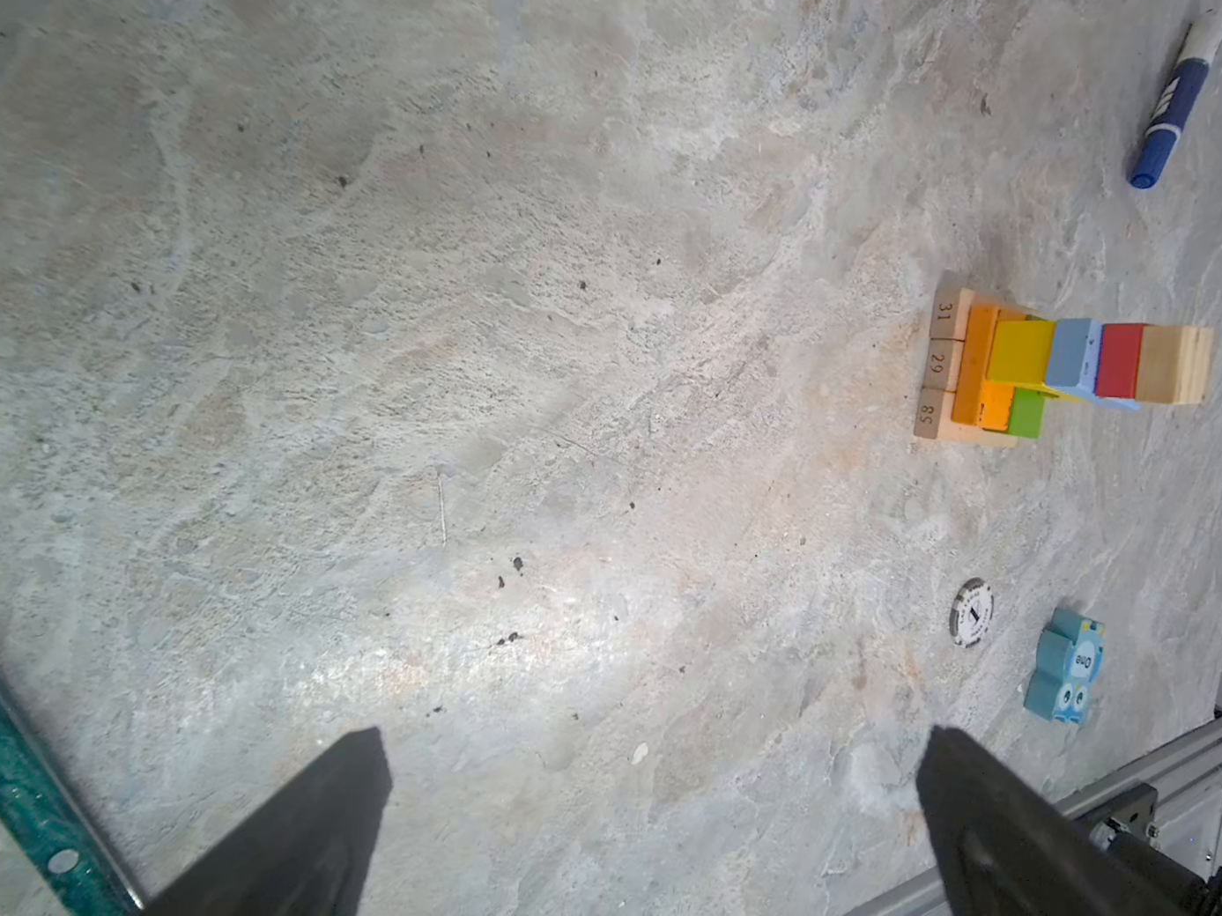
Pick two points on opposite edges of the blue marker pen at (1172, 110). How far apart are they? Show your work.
Real size ~ 12.8 cm
Opposite edges: (1139, 188), (1216, 9)
Apparent size = sqrt((1216 - 1139)**2 + (188 - 9)**2) = 195 px
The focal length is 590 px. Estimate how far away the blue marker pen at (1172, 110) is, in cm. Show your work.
Depth = focal length * real size / apparent size = 590 * 12.8 / 195 = 38.7 cm
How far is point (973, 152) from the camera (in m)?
0.317
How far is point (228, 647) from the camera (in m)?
0.178
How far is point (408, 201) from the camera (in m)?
0.187
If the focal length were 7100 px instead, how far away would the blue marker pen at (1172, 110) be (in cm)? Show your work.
Depth = focal length * real size / apparent size = 7100 * 12.8 / 195 = 466.1 cm
